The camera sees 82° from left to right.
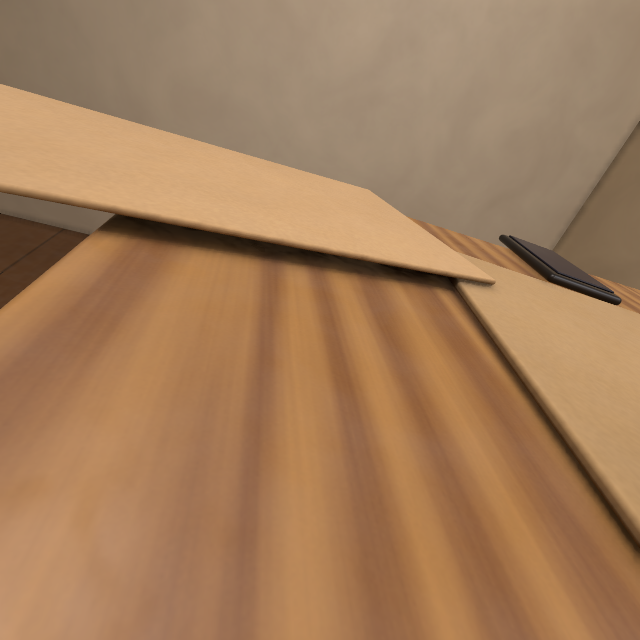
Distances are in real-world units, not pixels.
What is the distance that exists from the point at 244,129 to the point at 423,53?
815 millimetres

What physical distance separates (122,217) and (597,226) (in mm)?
2280

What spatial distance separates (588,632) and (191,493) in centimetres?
13.1

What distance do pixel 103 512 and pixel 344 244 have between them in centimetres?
25.6

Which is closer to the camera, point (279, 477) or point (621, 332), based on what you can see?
point (279, 477)

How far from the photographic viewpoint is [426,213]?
1.908 m

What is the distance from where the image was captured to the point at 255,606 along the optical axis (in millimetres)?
93

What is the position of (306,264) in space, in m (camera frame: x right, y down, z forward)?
(-0.011, -0.045, 0.297)

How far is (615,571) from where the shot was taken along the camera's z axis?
0.138 metres

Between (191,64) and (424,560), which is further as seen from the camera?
(191,64)

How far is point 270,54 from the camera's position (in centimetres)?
147.8

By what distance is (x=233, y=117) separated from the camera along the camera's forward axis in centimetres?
158.0

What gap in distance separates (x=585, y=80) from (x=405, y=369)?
215.8 centimetres

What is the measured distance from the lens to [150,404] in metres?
0.134

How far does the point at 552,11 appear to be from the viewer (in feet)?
4.953

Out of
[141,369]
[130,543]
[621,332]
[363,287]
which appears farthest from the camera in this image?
[621,332]

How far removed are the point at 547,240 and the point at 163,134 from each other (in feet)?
7.218

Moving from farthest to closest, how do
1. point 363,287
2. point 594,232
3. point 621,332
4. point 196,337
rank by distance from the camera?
point 594,232, point 621,332, point 363,287, point 196,337

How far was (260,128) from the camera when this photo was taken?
5.294ft

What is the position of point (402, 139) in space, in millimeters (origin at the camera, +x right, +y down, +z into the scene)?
(382, -836, 1704)

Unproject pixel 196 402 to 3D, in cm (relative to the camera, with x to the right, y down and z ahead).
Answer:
(-4.8, 3.2, 14.2)

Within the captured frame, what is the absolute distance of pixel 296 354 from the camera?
7.45 inches

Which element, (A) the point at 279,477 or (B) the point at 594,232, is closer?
(A) the point at 279,477
